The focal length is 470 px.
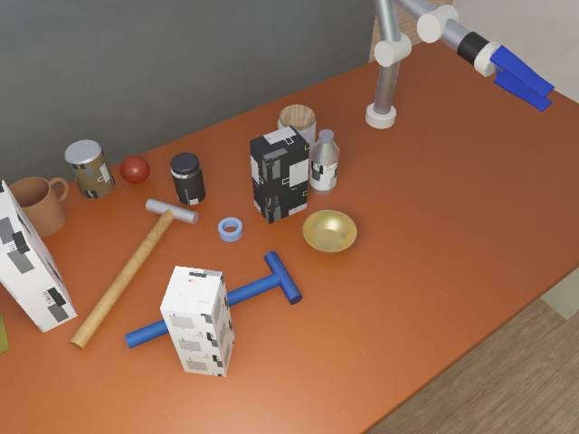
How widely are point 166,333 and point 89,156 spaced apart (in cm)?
40.1

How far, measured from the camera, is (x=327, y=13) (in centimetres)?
164.1

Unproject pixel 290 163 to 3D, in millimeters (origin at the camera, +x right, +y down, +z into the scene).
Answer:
(3, -101, 886)

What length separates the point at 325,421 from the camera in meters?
0.72

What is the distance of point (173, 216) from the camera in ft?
3.19

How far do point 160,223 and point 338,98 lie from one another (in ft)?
2.00

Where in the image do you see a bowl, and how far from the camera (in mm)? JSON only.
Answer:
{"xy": [329, 231], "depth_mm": 964}

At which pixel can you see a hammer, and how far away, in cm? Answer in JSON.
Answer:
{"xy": [132, 267], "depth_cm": 88.1}

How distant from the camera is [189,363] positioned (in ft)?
2.44

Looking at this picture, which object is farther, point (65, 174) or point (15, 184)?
point (65, 174)

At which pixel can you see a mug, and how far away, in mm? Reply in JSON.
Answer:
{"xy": [44, 211], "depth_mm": 919}

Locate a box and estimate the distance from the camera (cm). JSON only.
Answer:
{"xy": [199, 320], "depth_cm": 63.0}

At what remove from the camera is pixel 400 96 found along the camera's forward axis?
1.28m

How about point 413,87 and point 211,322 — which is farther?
point 413,87

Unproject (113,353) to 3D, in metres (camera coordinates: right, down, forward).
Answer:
(-0.296, 0.231, 0.794)

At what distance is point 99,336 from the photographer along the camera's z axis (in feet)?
2.67

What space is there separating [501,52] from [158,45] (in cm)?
93.9

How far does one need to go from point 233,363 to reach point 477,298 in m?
0.46

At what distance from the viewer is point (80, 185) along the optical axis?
1.00m

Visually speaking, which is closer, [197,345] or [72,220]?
[197,345]

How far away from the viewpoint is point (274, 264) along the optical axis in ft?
2.90
